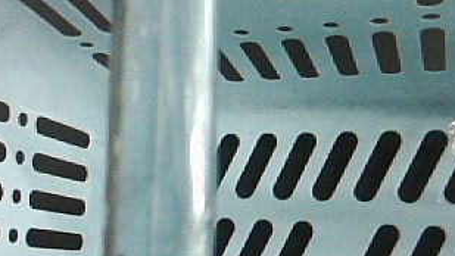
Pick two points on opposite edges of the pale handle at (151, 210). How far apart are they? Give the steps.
Physical size ≈ 1.2 cm
Endpoints: (108, 209), (211, 213)
Size in pixels = √((211 − 108)² + (213 − 209)²) = 103 px
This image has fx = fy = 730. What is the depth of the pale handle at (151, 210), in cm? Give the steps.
Depth = focal length × physical size ÷ size in pixels = 730 × 1.2 ÷ 103 = 8.5 cm
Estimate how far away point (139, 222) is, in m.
0.084
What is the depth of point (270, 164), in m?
0.321
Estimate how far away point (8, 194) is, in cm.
29.2
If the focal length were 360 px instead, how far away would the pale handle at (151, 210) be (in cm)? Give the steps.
Depth = focal length × physical size ÷ size in pixels = 360 × 1.2 ÷ 103 = 4.2 cm
